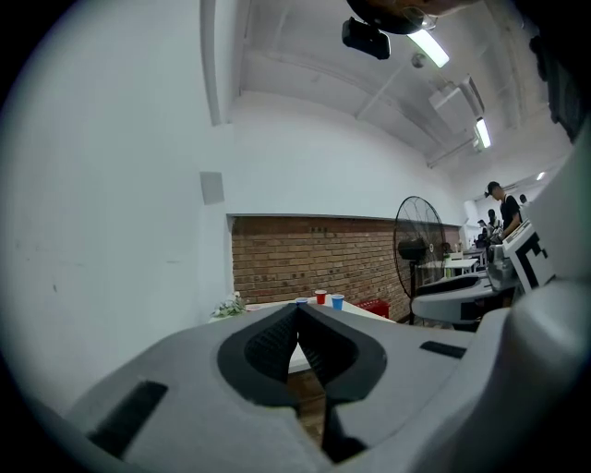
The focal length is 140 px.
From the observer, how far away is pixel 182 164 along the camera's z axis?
0.54 m

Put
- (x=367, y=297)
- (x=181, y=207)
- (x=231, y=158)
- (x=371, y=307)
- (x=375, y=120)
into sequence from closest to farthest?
(x=181, y=207) → (x=231, y=158) → (x=371, y=307) → (x=367, y=297) → (x=375, y=120)

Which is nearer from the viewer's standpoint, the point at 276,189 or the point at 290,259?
the point at 276,189

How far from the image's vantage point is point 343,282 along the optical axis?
4.309ft

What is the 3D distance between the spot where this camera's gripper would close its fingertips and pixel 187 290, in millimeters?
758

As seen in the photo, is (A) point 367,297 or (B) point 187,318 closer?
(B) point 187,318

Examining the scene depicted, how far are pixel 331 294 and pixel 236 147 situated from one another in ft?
5.31

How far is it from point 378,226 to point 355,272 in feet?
2.18

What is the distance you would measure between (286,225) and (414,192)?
2129 mm

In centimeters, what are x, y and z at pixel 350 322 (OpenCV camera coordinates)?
(3.1, 5.0, 6.9)

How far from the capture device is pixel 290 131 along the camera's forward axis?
49.65 inches

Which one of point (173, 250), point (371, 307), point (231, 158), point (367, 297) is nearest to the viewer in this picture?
point (173, 250)

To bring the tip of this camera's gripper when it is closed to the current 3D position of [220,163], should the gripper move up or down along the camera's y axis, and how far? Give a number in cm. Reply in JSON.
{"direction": "up", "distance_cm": 54.8}

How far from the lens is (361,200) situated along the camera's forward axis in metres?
1.36

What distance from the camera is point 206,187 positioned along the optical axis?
32.60 inches

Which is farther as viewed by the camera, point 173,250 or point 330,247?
point 330,247

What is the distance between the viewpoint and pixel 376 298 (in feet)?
4.57

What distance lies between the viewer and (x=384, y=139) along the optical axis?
71.49 inches

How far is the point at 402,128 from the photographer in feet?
6.01

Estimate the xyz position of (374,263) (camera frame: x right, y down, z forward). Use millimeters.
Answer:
(909, 314, 1466)

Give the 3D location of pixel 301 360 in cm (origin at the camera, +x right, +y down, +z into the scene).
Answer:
(1.8, 37.6, 33.9)

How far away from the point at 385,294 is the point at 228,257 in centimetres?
174.7

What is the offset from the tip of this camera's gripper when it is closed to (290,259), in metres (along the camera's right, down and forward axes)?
(-0.053, 0.146, 1.102)

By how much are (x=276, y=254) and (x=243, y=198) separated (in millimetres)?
539

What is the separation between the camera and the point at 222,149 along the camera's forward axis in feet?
2.78

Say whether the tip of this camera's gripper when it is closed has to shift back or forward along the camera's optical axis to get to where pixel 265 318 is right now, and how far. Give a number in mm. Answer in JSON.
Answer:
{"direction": "back", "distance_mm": 32}

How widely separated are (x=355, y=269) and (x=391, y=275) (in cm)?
62.7
